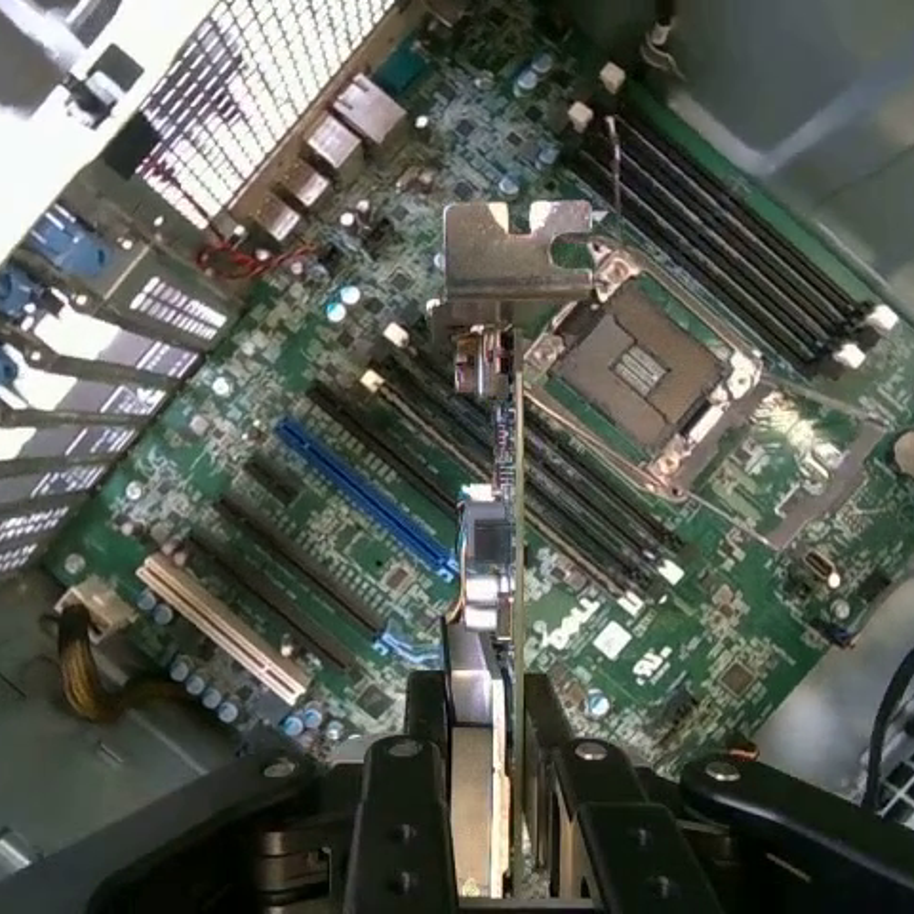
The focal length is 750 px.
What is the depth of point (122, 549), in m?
0.323
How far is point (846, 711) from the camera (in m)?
0.333
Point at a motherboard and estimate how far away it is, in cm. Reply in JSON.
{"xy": [749, 438], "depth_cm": 31.7}
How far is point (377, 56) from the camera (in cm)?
29.1
